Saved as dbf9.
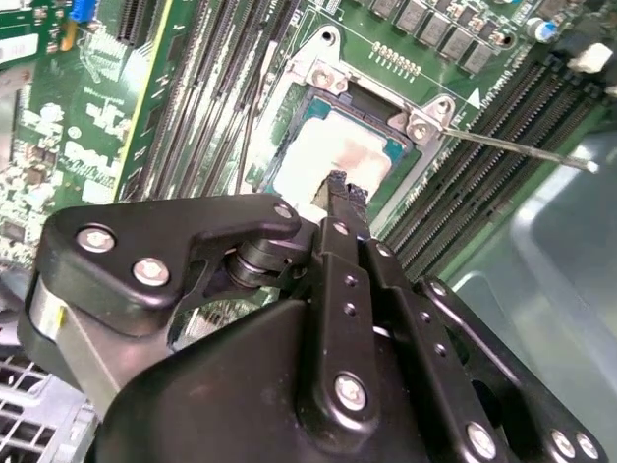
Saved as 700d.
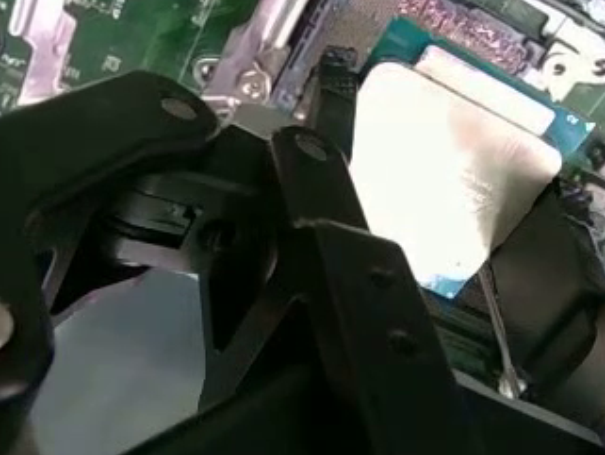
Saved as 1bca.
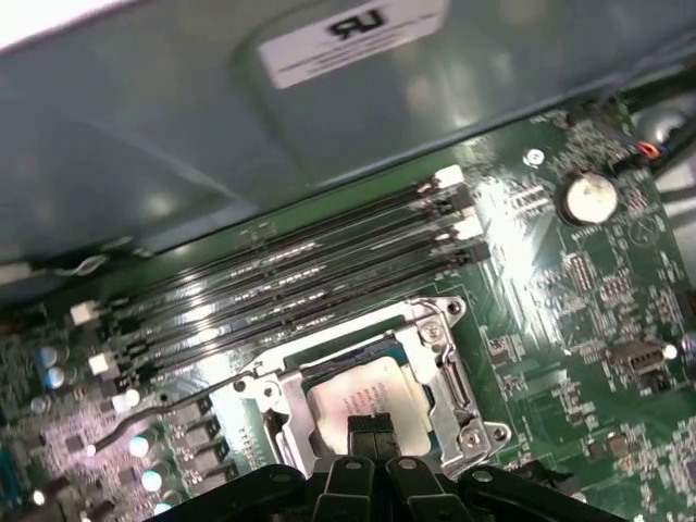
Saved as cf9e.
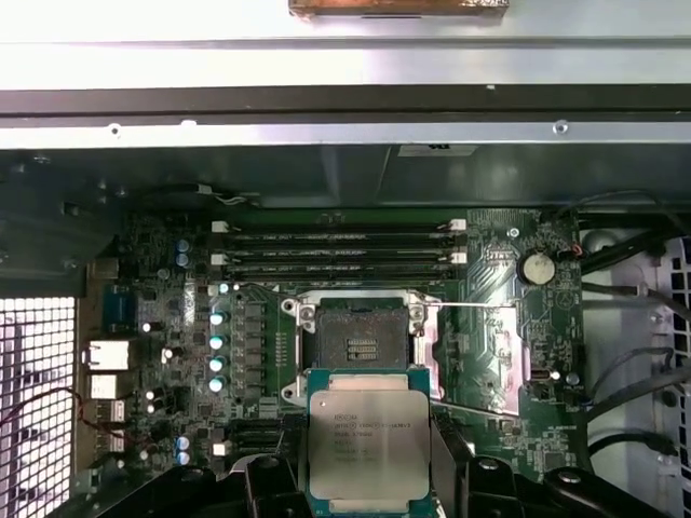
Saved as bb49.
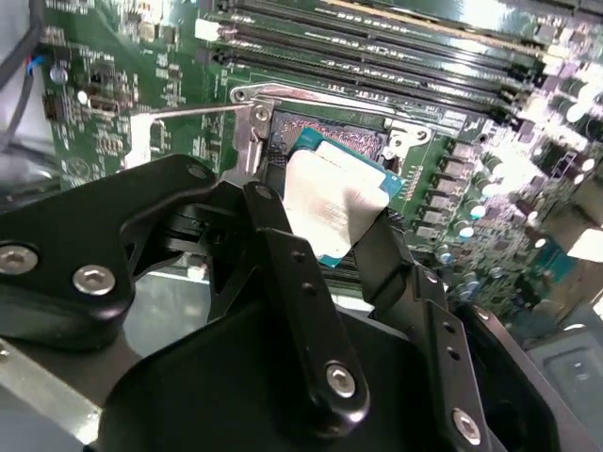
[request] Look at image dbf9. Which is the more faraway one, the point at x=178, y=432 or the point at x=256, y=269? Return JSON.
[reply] {"result": "point at x=256, y=269"}
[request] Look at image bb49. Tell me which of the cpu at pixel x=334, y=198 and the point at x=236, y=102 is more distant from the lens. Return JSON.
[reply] {"result": "point at x=236, y=102"}
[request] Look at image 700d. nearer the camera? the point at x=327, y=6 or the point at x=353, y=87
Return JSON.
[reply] {"result": "point at x=353, y=87"}
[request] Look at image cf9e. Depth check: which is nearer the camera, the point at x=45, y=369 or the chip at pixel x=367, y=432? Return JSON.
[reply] {"result": "chip at pixel x=367, y=432"}
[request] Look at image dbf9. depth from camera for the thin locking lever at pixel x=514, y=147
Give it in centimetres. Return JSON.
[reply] {"result_cm": 12.5}
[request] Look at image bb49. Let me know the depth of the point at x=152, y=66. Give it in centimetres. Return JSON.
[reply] {"result_cm": 17.7}
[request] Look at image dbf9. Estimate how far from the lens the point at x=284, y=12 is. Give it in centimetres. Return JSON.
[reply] {"result_cm": 14.4}
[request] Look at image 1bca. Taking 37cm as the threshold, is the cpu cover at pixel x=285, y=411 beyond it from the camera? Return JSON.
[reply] {"result": false}
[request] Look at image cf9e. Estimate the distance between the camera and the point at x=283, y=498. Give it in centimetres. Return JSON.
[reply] {"result_cm": 9.1}
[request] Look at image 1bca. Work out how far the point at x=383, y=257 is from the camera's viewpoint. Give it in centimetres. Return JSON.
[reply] {"result_cm": 17.6}
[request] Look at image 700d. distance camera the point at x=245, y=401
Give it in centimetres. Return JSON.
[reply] {"result_cm": 7.3}
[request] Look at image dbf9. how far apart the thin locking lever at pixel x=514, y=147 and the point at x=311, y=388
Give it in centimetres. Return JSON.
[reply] {"result_cm": 10.5}
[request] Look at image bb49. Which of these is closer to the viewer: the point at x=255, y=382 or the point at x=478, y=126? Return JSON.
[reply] {"result": "point at x=255, y=382"}
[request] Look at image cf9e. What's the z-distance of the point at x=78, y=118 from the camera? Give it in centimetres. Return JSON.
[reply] {"result_cm": 13.2}
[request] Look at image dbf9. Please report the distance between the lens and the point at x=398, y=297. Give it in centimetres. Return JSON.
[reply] {"result_cm": 9.8}
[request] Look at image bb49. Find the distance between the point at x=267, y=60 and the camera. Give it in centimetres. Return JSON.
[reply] {"result_cm": 17.2}
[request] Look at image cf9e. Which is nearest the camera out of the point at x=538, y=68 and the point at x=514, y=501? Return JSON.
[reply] {"result": "point at x=514, y=501"}
